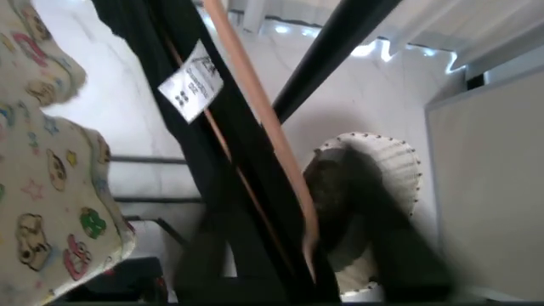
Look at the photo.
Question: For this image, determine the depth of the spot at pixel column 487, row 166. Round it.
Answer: 103 centimetres.

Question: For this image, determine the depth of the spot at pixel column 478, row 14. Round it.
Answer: 112 centimetres.

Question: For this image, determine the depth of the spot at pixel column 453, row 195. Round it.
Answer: 115 centimetres.

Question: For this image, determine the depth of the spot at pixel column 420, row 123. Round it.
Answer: 128 centimetres.

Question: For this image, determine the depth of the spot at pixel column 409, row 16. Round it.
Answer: 111 centimetres.

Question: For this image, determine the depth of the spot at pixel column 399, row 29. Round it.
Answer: 118 centimetres.

